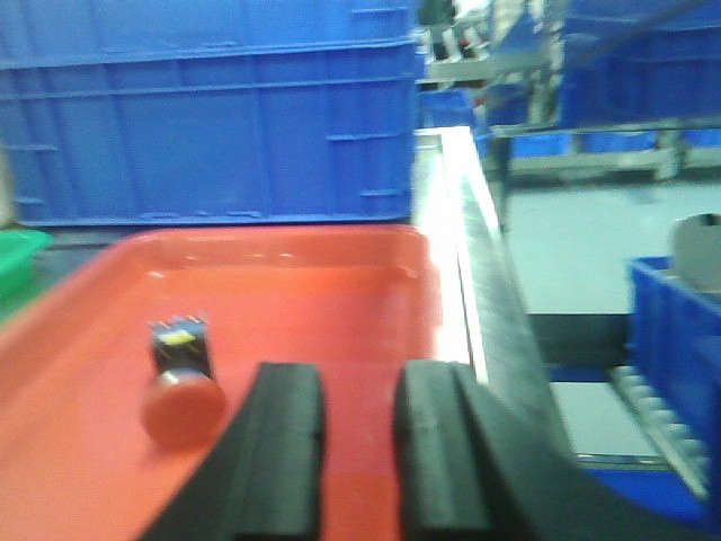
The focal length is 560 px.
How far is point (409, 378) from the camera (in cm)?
10.1
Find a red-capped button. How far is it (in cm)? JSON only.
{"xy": [181, 382], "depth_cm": 25.9}
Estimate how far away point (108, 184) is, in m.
0.55
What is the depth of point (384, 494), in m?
0.24
